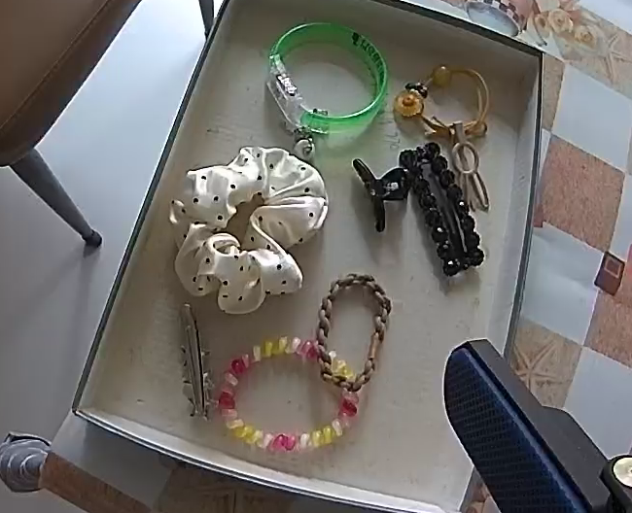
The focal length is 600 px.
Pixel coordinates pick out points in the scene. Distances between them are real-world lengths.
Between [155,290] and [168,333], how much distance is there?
2.6 centimetres

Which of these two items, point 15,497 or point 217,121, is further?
point 15,497

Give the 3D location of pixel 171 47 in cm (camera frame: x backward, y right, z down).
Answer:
(-99.6, -25.0, -37.1)

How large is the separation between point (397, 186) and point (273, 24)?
0.14 m

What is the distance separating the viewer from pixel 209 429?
314 millimetres

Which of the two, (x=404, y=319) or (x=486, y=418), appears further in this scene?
(x=404, y=319)

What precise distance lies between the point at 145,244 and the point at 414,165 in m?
0.17

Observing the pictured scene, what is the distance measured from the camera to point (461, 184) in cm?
36.2

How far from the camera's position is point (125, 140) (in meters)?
0.95

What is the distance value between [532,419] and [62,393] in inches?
34.81

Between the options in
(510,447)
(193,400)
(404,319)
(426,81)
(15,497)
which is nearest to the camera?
(510,447)

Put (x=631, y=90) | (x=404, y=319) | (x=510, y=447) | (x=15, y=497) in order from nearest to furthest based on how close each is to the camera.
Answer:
(x=510, y=447) < (x=404, y=319) < (x=631, y=90) < (x=15, y=497)

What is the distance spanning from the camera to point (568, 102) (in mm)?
400

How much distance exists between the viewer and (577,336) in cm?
36.1

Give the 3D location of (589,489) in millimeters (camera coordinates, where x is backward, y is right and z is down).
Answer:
(-79, 42, 35)

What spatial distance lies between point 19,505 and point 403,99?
0.82 m

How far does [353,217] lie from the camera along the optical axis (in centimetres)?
35.2

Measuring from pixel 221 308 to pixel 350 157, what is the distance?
12.2 cm

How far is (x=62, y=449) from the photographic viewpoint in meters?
0.30

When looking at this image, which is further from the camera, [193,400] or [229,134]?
[229,134]

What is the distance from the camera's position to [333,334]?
0.33 m

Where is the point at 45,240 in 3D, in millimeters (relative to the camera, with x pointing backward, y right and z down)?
(-894, -431, -19)

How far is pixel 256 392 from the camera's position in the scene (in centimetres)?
32.2
